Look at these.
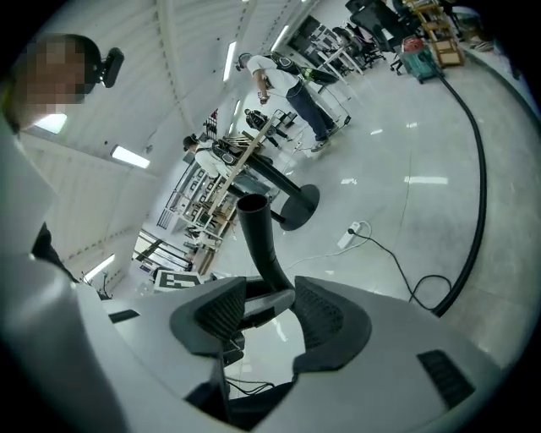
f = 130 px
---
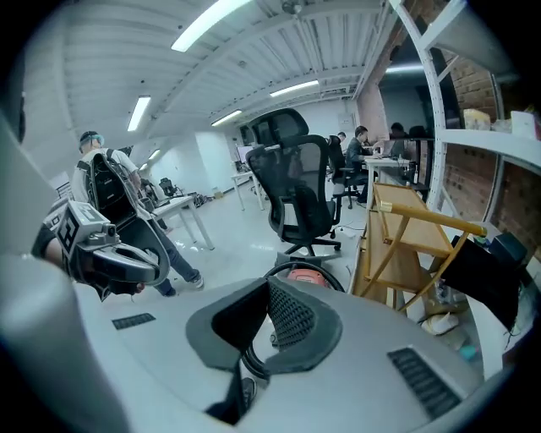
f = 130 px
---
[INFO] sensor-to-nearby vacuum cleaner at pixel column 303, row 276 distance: 55.1 cm
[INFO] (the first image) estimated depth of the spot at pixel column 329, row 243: 83.3 cm
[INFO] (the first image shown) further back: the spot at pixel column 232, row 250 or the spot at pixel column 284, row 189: The spot at pixel column 232, row 250
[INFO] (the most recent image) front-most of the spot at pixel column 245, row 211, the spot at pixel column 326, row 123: The spot at pixel column 245, row 211
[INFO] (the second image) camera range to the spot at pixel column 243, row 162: 252.4 cm
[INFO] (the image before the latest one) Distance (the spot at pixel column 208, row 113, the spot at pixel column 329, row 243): 511.0 cm
